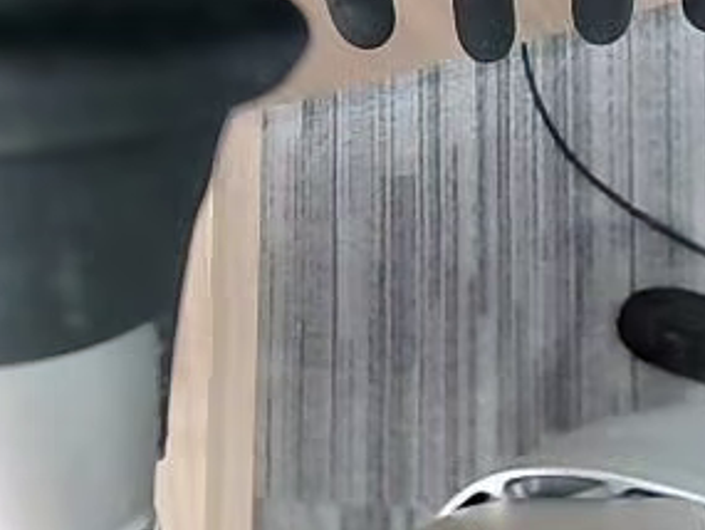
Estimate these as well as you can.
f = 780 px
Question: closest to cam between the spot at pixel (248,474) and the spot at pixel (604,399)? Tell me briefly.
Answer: The spot at pixel (604,399) is the nearer one.

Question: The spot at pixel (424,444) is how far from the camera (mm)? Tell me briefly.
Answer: That's 671mm.

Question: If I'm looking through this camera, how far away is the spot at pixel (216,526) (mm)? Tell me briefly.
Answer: The spot at pixel (216,526) sits about 681mm away.

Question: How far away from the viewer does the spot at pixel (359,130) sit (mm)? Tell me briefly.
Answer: About 698mm from the camera.

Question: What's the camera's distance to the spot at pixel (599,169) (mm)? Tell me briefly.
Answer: It's 613mm away.

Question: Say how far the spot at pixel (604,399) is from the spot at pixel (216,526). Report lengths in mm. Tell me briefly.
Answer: Looks like 336mm.

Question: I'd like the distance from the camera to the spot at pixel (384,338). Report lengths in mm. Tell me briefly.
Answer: That's 687mm.

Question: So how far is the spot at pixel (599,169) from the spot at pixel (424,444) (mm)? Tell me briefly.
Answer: Around 274mm.

